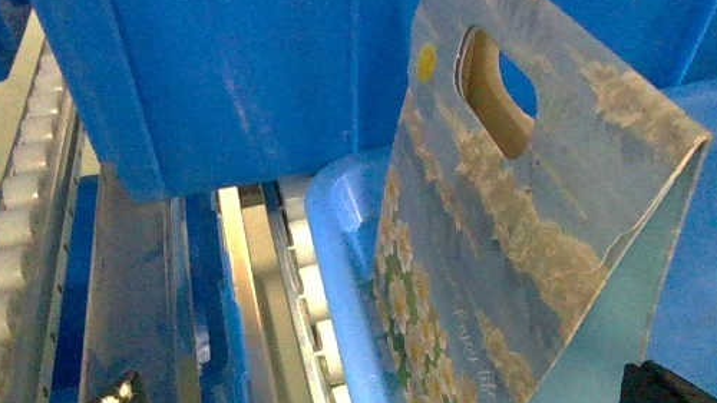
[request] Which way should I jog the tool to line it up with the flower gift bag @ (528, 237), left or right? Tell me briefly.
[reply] In this image, the flower gift bag @ (528, 237) sits on the gripper's right.
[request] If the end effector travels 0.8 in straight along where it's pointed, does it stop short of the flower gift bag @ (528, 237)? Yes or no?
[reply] Yes
